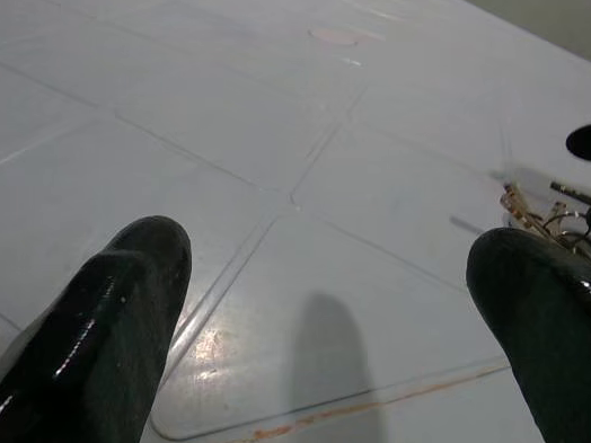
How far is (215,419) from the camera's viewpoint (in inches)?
4.74

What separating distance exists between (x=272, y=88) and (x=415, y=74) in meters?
0.14

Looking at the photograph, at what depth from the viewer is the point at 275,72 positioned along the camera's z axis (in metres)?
0.33

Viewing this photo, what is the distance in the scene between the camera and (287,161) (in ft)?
0.76

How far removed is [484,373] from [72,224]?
15.0cm

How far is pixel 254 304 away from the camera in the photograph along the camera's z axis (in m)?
0.15

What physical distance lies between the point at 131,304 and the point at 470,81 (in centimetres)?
39.7

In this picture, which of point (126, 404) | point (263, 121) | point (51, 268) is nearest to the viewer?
point (126, 404)

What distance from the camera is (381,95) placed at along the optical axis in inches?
12.93

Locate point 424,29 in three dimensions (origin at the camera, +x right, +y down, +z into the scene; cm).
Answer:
(15.2, -22.6, 53.1)

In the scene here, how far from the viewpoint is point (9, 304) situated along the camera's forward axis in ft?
0.45

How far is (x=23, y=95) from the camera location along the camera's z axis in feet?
0.79

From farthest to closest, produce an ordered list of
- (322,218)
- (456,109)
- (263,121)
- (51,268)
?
1. (456,109)
2. (263,121)
3. (322,218)
4. (51,268)

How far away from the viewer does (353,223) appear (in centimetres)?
19.9

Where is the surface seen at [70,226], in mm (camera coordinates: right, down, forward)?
(-82, 2, 168)

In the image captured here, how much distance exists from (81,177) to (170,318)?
0.416 feet

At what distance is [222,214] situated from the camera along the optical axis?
0.620 feet

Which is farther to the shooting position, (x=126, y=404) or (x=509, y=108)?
(x=509, y=108)

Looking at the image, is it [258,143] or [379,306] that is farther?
[258,143]

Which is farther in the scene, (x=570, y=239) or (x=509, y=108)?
(x=509, y=108)

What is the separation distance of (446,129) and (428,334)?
0.600ft

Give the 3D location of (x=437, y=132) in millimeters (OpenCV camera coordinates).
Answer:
(91, -57, 293)

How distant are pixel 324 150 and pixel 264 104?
0.198 ft
